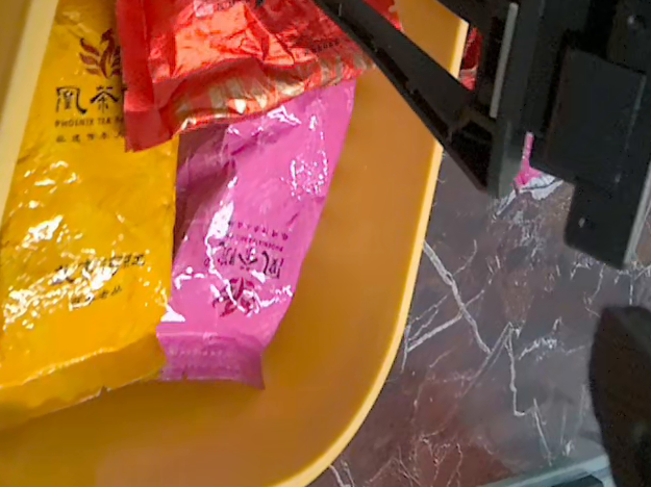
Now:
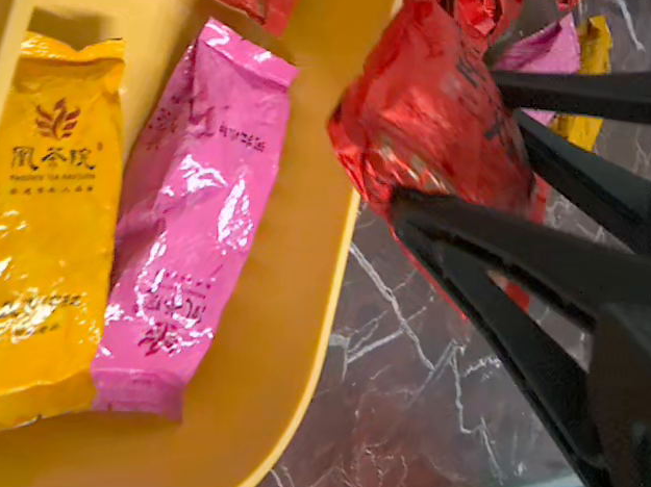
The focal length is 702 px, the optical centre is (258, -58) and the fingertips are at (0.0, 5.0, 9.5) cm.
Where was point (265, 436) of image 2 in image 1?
[348, 401]
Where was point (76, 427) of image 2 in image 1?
[145, 399]
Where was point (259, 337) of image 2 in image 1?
[340, 294]
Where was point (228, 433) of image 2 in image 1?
[310, 399]
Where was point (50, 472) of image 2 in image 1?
[118, 452]
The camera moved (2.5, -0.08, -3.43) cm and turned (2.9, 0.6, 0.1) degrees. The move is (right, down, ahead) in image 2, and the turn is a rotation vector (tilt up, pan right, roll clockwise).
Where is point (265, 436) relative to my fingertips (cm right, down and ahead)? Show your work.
Match in image 1: (348, 401)
Lens distortion: small
Corrected for the turn = (348, 401) rotated by (-2.9, -0.6, -0.1) degrees = (344, 453)
Disparity in x = 344 - 265 = 79 px
Pixels from centre = 344 - 258 = 86 px
Depth = (focal length * move right - pixels from centre * move ahead) / disparity = (702 * 2.5 - 86 * (-3.43)) / 79 = (1755 - (-294.98)) / 79 = 2049.98 / 79 = 25.9 cm
Right of the camera: about 0.3 cm
Down from the camera: about 17.2 cm
Offset = (right, down, depth) - fingertips = (0.3, 17.2, 25.9) - (0.0, 5.0, 9.5) = (0.3, 12.2, 16.4) cm
If I closed now, would that point be between the fingertips? no
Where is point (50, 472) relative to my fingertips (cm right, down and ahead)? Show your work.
Match in image 1: (118, 452)
Lens distortion: small
Corrected for the turn = (118, 452) rotated by (-2.9, -0.6, -0.1) degrees = (106, 510)
Disparity in x = 106 - 50 = 56 px
Pixels from centre = 106 - 258 = -152 px
Depth = (focal length * move right - pixels from centre * move ahead) / disparity = (702 * 2.5 - (-152) * (-3.43)) / 56 = (1755 - 521.36) / 56 = 1233.64 / 56 = 22.0 cm
Right of the camera: about -6.6 cm
Down from the camera: about 15.6 cm
Offset = (right, down, depth) - fingertips = (-6.6, 15.6, 22.0) - (0.0, 5.0, 9.5) = (-6.6, 10.6, 12.5) cm
If I closed now, would that point be between the fingertips? no
